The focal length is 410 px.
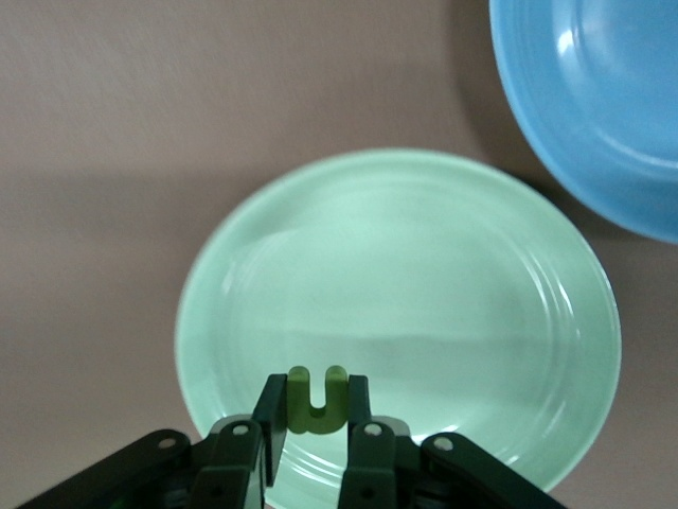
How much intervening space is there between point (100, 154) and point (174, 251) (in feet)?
0.184

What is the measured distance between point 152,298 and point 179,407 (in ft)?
0.219

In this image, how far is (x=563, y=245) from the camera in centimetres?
16.7

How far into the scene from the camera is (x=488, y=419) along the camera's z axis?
213 mm

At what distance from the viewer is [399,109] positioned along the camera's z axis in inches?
6.94

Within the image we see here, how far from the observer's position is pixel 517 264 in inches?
7.34

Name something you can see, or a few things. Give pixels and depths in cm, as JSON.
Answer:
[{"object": "green letter", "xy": [317, 422], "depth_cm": 15.2}]

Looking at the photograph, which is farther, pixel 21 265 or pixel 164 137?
pixel 21 265

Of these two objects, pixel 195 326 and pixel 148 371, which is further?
pixel 148 371

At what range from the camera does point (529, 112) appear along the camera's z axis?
149mm

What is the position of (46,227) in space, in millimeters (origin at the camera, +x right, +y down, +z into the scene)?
(-149, -16, 204)

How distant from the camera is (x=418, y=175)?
168mm

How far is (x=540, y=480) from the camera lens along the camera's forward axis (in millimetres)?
203

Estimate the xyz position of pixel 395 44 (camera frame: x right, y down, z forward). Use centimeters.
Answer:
(2.2, -8.9, 16.9)

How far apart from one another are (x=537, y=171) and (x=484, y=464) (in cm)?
13.0

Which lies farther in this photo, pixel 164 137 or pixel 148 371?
pixel 148 371

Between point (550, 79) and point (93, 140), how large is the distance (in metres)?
0.200

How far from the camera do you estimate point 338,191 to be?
0.585 ft
